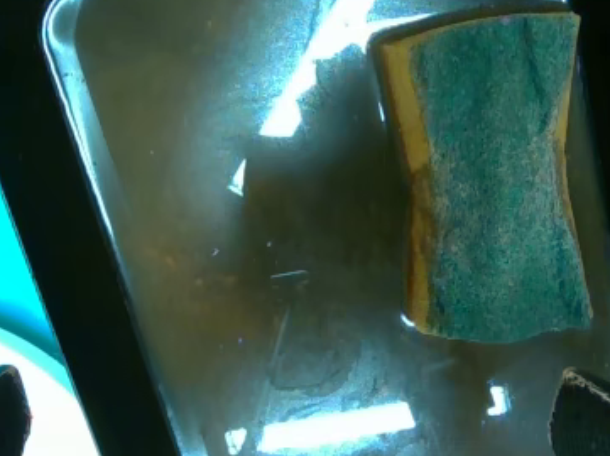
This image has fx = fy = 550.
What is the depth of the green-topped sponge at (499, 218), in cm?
15.9
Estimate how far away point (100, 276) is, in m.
0.196
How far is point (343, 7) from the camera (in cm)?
17.9
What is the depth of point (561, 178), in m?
0.160
